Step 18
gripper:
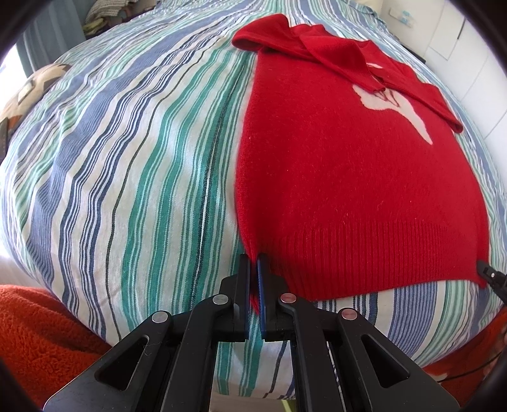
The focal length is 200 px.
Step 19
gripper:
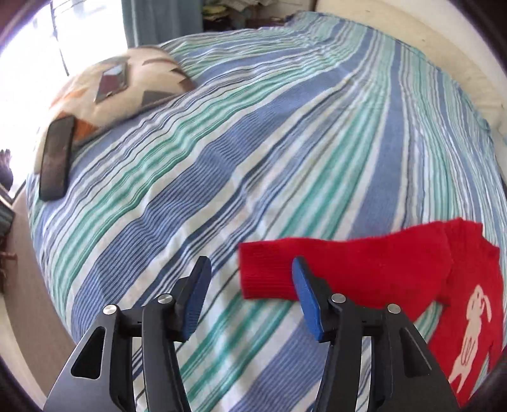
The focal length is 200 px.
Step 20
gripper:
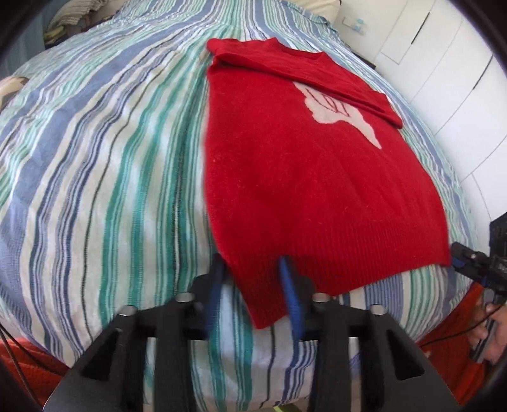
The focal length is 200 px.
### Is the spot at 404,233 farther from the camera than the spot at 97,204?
yes

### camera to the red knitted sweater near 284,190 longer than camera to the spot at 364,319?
yes

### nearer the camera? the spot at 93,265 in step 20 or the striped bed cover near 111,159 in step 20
the spot at 93,265 in step 20

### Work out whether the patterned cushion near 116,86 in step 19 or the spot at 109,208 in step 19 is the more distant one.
the patterned cushion near 116,86 in step 19

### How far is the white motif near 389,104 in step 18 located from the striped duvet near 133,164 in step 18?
27.7 cm

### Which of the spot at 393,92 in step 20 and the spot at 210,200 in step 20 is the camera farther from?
the spot at 393,92 in step 20

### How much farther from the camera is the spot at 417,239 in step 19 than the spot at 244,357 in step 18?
9.0 cm

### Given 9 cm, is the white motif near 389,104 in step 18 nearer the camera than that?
no

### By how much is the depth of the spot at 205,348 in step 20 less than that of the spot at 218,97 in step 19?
20.1 cm

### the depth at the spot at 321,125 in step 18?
13.9 cm

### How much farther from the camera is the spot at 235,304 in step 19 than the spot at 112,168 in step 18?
4.2 cm

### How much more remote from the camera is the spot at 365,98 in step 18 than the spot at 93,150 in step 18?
3.8 cm

